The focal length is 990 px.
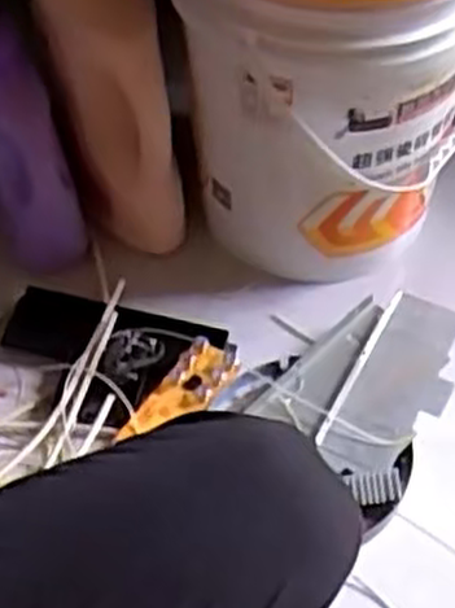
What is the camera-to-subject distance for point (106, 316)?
0.991m

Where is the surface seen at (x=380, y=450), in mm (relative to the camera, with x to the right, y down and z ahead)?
(144, 138, 927)

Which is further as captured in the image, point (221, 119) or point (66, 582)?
point (221, 119)

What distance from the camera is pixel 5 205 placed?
39.70 inches

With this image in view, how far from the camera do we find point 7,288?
1030 mm

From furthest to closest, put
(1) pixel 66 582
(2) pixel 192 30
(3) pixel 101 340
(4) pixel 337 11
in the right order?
(3) pixel 101 340
(2) pixel 192 30
(4) pixel 337 11
(1) pixel 66 582

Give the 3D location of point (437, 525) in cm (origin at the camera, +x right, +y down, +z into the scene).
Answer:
(19.4, 20.4, 90.2)

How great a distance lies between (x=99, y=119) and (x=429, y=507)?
1.593 ft

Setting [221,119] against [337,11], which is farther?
[221,119]

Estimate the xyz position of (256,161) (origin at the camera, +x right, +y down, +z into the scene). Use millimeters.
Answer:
(28, -137, 951)

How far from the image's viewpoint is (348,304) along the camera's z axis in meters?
1.030

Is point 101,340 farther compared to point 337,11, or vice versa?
point 101,340

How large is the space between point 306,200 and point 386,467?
269 mm

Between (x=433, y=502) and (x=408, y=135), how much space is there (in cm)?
34.1

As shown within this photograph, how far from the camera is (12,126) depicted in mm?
944

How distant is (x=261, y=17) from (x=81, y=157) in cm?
30.0

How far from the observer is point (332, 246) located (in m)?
1.019

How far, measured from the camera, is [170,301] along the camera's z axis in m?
1.071

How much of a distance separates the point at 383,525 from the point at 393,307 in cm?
21.9

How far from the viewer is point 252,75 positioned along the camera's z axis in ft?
2.804

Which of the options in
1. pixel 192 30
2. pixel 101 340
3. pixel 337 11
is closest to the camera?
pixel 337 11

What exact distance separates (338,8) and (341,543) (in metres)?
0.430

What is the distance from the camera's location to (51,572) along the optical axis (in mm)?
470
